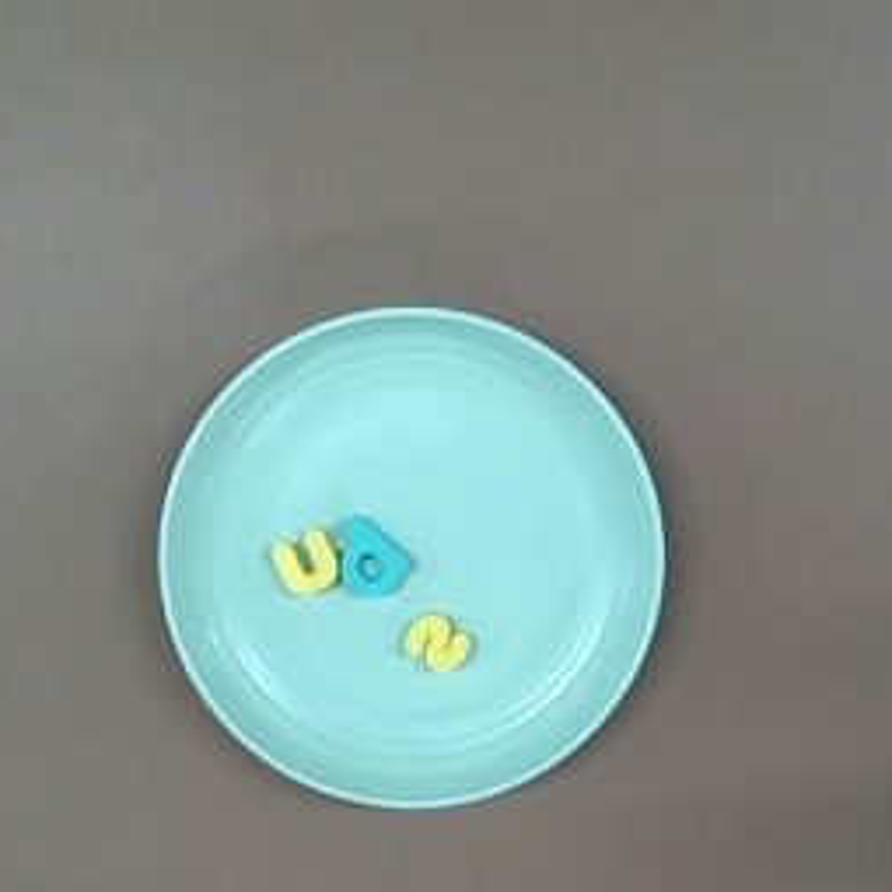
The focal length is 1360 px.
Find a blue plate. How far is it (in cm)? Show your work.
Position in the image: (421, 421)
Endpoints: (162, 557), (662, 557)
Apparent size = 662 - 162 = 500 px
Actual size ≈ 19.7 cm
Distance = focal length * actual size / apparent size = 1360 * 19.7 / 500 = 53.6 cm
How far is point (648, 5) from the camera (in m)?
0.52
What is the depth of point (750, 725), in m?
0.57
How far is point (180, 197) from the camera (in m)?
0.53
